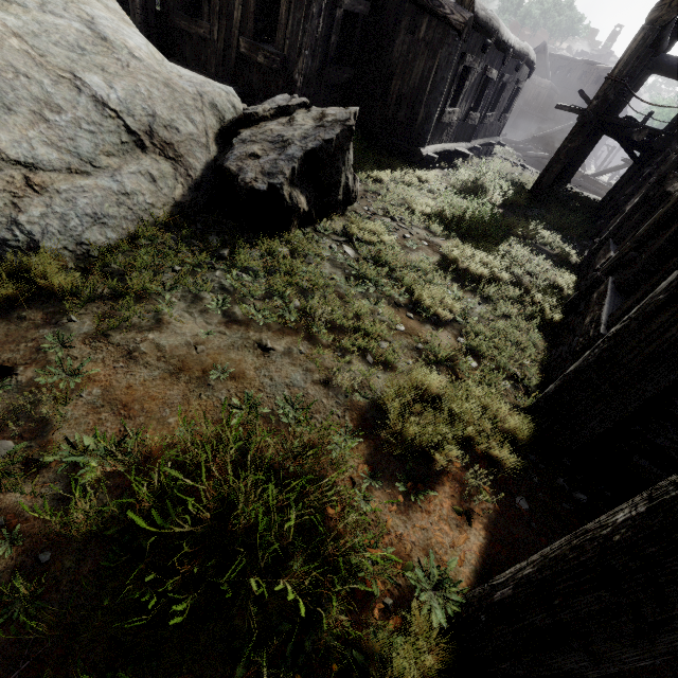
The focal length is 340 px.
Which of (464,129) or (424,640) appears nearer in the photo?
(424,640)

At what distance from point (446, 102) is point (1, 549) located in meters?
10.9

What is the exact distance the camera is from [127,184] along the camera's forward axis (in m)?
3.67

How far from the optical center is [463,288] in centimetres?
502

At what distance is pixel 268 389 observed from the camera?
277 cm

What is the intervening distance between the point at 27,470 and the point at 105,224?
2564 millimetres

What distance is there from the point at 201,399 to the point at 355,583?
158cm

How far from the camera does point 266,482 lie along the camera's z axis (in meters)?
2.23

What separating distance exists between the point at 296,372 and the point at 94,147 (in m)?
3.14

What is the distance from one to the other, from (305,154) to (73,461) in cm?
409

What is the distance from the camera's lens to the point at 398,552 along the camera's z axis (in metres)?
2.14

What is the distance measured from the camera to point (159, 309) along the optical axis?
3.05 metres

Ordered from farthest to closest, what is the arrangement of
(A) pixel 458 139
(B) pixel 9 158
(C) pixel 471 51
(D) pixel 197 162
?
1. (A) pixel 458 139
2. (C) pixel 471 51
3. (D) pixel 197 162
4. (B) pixel 9 158

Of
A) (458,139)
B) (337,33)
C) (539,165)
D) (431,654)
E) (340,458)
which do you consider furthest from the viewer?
(539,165)

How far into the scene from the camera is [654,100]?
1730 inches

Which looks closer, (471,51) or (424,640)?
(424,640)

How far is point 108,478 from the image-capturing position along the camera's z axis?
200 centimetres

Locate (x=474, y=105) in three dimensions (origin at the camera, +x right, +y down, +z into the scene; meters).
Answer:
(4.40, -7.61, 11.04)

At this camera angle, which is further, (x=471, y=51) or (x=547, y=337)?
(x=471, y=51)

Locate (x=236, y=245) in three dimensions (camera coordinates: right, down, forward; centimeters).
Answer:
(-122, -112, 405)

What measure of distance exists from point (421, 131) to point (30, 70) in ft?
26.0

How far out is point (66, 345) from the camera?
8.25ft

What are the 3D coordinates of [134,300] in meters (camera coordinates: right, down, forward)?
(-1.86, -0.35, 3.08)
